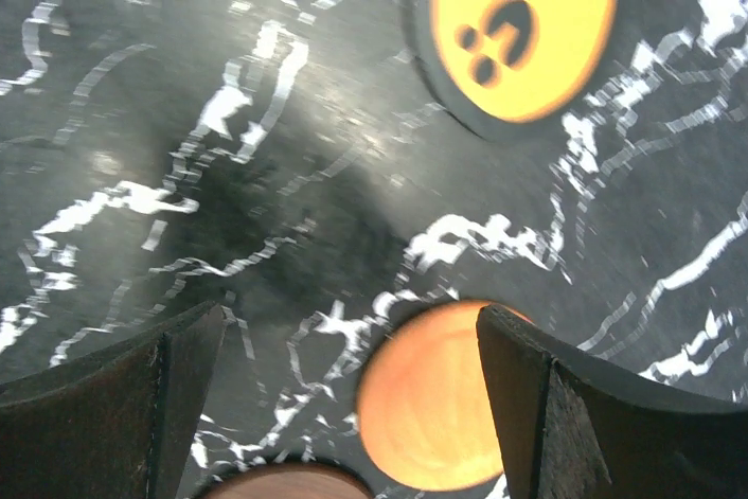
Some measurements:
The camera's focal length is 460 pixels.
Q1. Relative to where the hand is now, is the orange coaster near <424, 410> left or right?
A1. right

Q2. How far apart are the fingertips and the dark brown coaster near <284, 486>? Measure in centimetres. Round it. Just the number.
A2. 9

Q3. In image terms, is the ringed coaster near <509, 52> left of the end effector? Answer yes or no.
A3. No

Q4. Is the ringed coaster near <509, 52> still farther away than 10 centimeters along the line the tool tip is pointing? Answer yes or no.
A4. No

Q5. From this vantage point, how far off is the orange coaster near <424, 410>? Measure in centimetres. Round it. Just the number.
A5. 19

